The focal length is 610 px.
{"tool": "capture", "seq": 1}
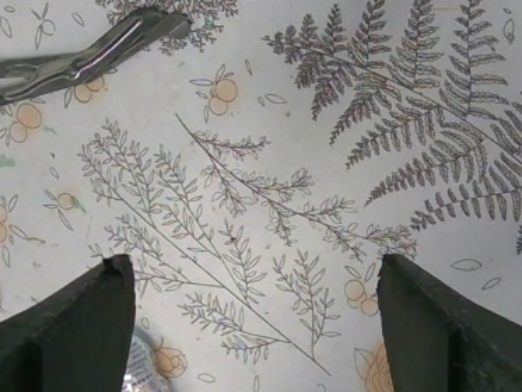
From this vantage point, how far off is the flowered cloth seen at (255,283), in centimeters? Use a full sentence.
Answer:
The distance from the camera to the flowered cloth seen at (255,283) is 28.0cm.
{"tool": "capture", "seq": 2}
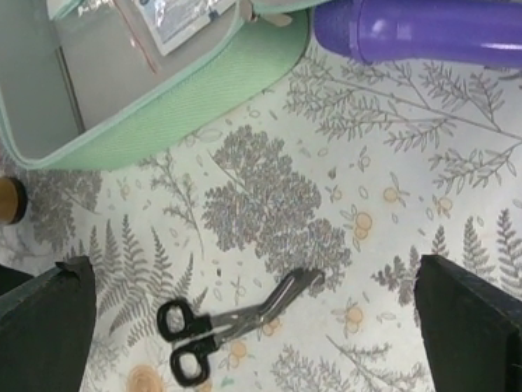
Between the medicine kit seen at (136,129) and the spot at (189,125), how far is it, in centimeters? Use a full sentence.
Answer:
The vector from the spot at (189,125) to the medicine kit seen at (136,129) has a length of 4.1cm.
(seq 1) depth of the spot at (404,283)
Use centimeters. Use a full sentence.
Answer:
The estimated depth of the spot at (404,283) from the camera is 12.1cm.
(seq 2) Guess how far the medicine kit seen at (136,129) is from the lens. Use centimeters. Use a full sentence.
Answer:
From the lens, the medicine kit seen at (136,129) is about 40.9cm away.
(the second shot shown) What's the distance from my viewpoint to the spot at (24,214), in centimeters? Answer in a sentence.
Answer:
The camera's distance to the spot at (24,214) comes out to 55.4cm.
